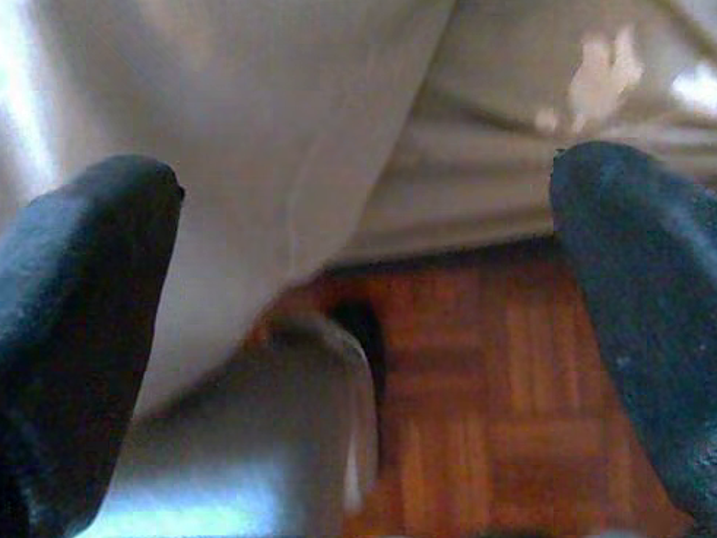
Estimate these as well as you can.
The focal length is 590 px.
(1) Compute the depth of the point at x=38, y=335 in camera coordinates. (Unit: inches) Round it.
Solution: Depth: 2 inches.
(2) Camera distance of the point at x=584, y=402? (Unit: inches) Round it.
Solution: That's 28 inches.
(3) If I'm looking through this camera, how far away is the point at x=133, y=189? (Unit: inches) Round it.
Solution: It's roughly 3 inches from the lens.
(4) What's the distance to the point at x=415, y=440 from the camera position? (Unit: inches) Round it.
Solution: 29 inches.
(5) Which is the far one, the point at x=615, y=101 or the point at x=425, y=508?
Solution: The more distant is the point at x=425, y=508.
(6) distance camera the point at x=541, y=376
(Unit: inches) Round it.
Solution: That's 28 inches.
(7) How far are the point at x=584, y=402 and the point at x=425, y=508 from each other? (Unit: inches) Round it.
Solution: 9 inches or so.
